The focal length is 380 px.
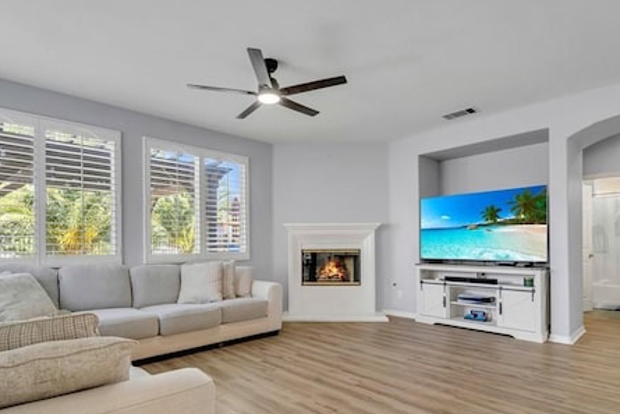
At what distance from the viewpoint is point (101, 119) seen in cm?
411

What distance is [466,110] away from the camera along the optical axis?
4.63 m

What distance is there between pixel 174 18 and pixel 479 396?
3.35 meters

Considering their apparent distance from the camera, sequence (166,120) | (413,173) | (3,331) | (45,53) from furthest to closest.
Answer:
(413,173) > (166,120) > (45,53) > (3,331)

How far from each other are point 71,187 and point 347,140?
371 cm

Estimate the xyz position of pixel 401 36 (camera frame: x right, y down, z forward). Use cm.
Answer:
(67, -124, 300)

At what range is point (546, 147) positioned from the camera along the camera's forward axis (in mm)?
5095

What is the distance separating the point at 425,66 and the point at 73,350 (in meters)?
3.38

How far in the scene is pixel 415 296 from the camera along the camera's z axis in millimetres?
5495

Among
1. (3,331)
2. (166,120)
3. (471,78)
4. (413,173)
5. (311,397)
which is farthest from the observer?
(413,173)

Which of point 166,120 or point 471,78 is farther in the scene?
point 166,120

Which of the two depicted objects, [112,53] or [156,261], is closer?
[112,53]

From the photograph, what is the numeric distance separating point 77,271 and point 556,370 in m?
4.44

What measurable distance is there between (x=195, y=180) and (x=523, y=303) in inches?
164

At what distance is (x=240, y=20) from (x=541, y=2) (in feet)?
6.37

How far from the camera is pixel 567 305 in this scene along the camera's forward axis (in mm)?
4212

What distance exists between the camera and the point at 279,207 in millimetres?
5788

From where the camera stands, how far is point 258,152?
5.67 m

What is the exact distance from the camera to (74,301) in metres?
3.42

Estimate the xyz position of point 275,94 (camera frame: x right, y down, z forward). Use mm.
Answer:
(-288, -879, 3084)

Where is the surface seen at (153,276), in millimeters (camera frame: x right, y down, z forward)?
(-1714, 767, 3993)

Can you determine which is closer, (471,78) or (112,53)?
(112,53)

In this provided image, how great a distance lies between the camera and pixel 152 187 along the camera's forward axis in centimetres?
445
